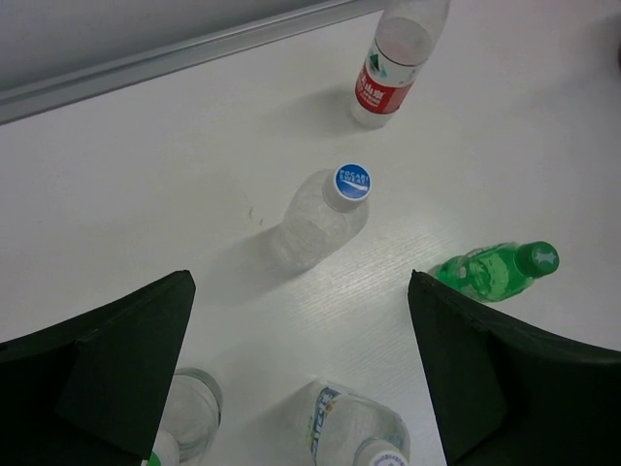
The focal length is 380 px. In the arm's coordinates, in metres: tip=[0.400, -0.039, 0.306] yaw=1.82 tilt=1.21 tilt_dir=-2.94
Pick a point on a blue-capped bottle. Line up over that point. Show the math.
Blue-capped bottle: at (326, 214)
Where the gripper would land: (279, 336)
Offset right in the image ≈ 0.028 m
Offset up in the image ≈ 0.074 m
Image right, in the arm's axes = (cos(yaw), sin(yaw)) = (cos(1.82), sin(1.82)) = (-0.247, 0.969)
Image up, in the arm's axes = (-sin(yaw), cos(yaw)) = (-0.969, -0.247)
Move = offset right * image right + offset up * image up = 0.028 * (-0.247, 0.969) + 0.074 * (-0.969, -0.247) = (-0.079, 0.009) m
Goal = tip + move = (0.400, -0.039) + (-0.079, 0.009) = (0.321, -0.030) m
Distance to move = sqrt((-0.079)^2 + 0.009^2) = 0.080 m
Lined up to begin with (within 0.02 m)? 0.080 >= 0.02, so no
